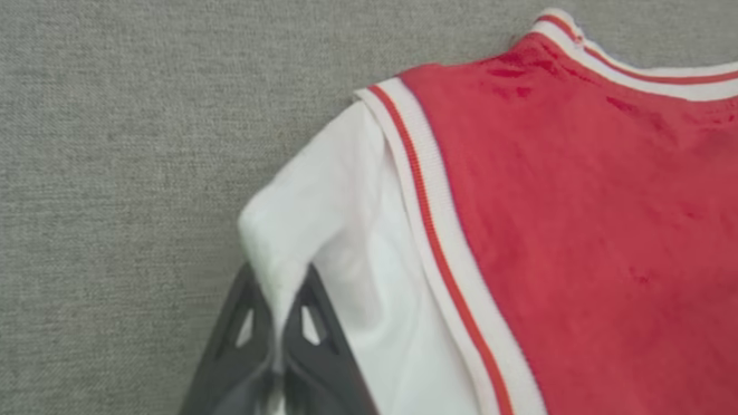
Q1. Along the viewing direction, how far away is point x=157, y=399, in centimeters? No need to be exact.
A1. It's about 13 centimeters away.

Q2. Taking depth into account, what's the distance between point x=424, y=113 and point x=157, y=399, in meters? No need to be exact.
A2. It's about 0.12 meters.

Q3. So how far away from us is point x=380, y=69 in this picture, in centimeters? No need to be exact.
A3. It's roughly 20 centimeters from the lens.

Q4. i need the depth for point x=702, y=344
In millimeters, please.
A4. It's 203 millimeters away.

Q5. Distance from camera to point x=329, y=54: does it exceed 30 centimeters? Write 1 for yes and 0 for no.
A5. 0

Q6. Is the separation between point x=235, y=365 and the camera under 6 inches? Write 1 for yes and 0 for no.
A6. 1

